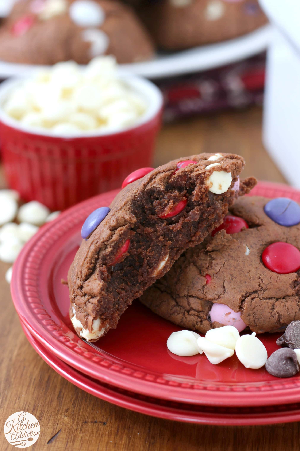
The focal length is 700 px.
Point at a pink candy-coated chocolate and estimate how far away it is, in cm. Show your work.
Pixel: (226, 316)
Endpoints: (211, 308), (246, 326)
Apparent size = √((246 − 211)² + (326 − 308)²) = 39 px
Actual size ≈ 1.4 cm
Distance = focal length × actual size ÷ apparent size = 700 × 1.4 ÷ 39 = 25.1 cm
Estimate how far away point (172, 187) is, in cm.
24.0
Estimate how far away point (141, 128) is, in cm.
34.7
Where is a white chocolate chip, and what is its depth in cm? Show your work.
Pixel: (86, 331)
Endpoints: (71, 320), (102, 334)
Apparent size = √((102 − 71)² + (334 − 320)²) = 34 px
Actual size ≈ 1.2 cm
Distance = focal length × actual size ÷ apparent size = 700 × 1.2 ÷ 34 = 24.7 cm
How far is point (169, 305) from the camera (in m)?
0.254
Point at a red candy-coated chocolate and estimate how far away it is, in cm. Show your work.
Pixel: (231, 225)
Endpoints: (211, 232), (245, 221)
Apparent size = √((245 − 211)² + (232 − 221)²) = 36 px
Actual size ≈ 1.3 cm
Distance = focal length × actual size ÷ apparent size = 700 × 1.3 ÷ 36 = 25.3 cm
